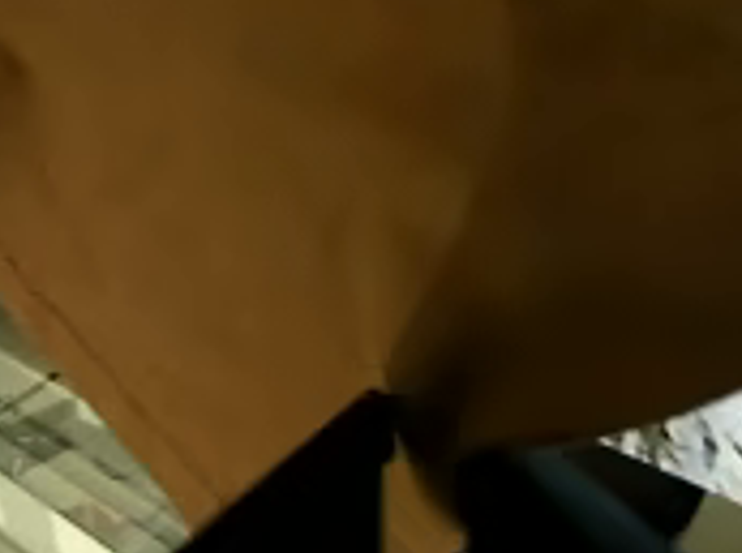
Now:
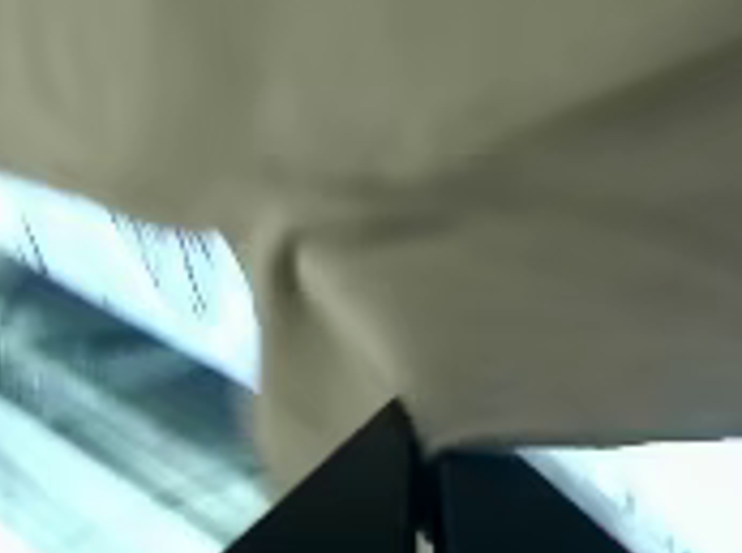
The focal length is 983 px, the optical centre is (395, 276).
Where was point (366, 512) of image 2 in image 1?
on the gripper
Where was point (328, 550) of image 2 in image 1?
on the gripper
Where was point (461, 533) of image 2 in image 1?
on the gripper
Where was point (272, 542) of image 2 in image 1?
on the gripper
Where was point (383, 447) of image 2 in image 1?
on the gripper
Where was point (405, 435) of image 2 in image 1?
on the gripper
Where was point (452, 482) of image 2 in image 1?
on the gripper
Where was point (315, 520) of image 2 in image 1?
on the gripper
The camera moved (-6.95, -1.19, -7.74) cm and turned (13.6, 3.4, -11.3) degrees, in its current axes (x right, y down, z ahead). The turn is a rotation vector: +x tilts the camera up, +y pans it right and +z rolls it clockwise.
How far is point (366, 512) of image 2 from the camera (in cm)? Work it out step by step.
In image 1: it moves with the camera, so can't triangulate
Depth by eye ≈ 11.7 cm
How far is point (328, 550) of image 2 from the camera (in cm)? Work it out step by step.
In image 1: it moves with the camera, so can't triangulate
Depth by eye ≈ 10.7 cm
